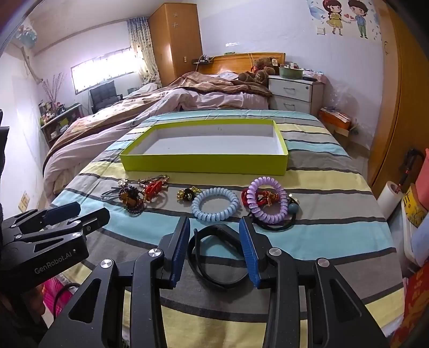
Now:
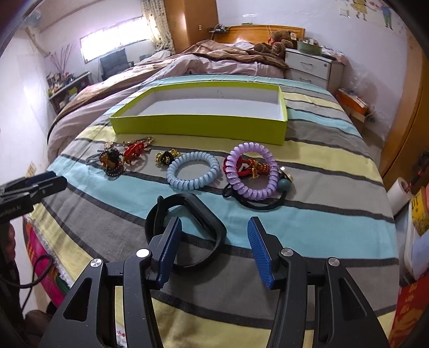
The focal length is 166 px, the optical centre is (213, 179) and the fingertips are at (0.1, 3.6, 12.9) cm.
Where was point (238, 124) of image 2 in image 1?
[248, 160]
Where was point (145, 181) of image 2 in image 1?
[171, 216]
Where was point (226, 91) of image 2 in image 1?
[226, 127]
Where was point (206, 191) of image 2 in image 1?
[231, 221]
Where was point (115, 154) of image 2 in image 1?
[134, 192]
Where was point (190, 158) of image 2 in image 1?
[209, 194]
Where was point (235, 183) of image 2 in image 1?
[256, 212]
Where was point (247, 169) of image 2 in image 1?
[262, 199]
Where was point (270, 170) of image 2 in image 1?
[281, 198]
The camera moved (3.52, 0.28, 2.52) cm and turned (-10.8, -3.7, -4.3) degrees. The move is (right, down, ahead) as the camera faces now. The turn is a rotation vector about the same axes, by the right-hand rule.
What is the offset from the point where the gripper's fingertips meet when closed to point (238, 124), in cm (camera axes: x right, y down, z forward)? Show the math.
Match in image 1: (248, 160)
Lens distortion: small
Corrected for the turn = (248, 160) rotated by (10.8, 3.7, 4.3) degrees = (264, 130)
Disparity in x = 264 - 238 = 26 px
Pixels from centre = 264 - 213 = 51 px
Depth = (focal length · move right - pixels from centre · move ahead) / disparity = (166 · 3.52 - 51 · 2.52) / 26 = (584.32 - 128.52) / 26 = 455.8 / 26 = 17.5 cm
Right of the camera ≈ 2.8 cm
Down from the camera ≈ -6.2 cm
From the fingertips = (right, down, depth) - fingertips = (2.8, -6.2, 17.5) - (0.1, 3.6, 12.9) = (2.7, -9.8, 4.6) cm
Between the fingers? no
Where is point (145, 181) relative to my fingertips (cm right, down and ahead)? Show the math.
Match in image 1: (171, 216)
Lens distortion: small
Corrected for the turn = (171, 216) rotated by (10.8, 3.7, 4.3) degrees = (182, 181)
Disparity in x = 182 - 145 = 37 px
Pixels from centre = 182 - 213 = -31 px
Depth = (focal length · move right - pixels from centre · move ahead) / disparity = (166 · 3.52 - (-31) · 2.52) / 37 = (584.32 - (-78.12)) / 37 = 662.44 / 37 = 17.9 cm
Right of the camera ≈ -7.7 cm
Down from the camera ≈ 0.1 cm
From the fingertips = (right, down, depth) - fingertips = (-7.7, 0.1, 17.9) - (0.1, 3.6, 12.9) = (-7.8, -3.5, 5.0) cm
Between the fingers? no
